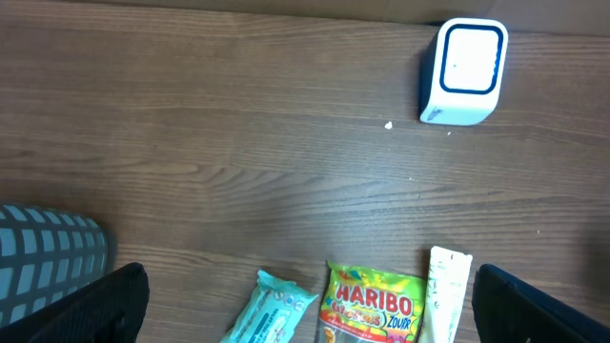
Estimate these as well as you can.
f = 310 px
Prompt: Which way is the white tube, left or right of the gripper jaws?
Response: I'm going with right.

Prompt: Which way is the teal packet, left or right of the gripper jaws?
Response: I'm going with left.

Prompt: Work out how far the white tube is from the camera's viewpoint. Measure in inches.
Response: 15.8 inches.

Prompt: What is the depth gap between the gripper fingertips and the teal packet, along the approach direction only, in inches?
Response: About 8.3 inches, forward only.

